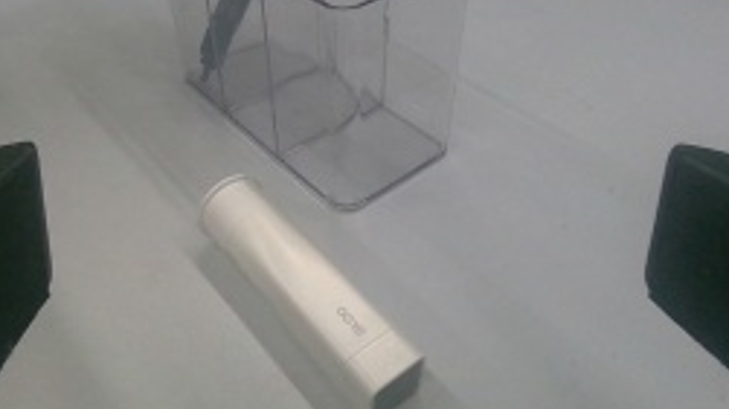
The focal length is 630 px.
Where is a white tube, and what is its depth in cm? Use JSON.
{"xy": [341, 332], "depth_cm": 17.5}
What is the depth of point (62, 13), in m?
0.386
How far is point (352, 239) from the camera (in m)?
0.228
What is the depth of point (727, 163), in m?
0.077
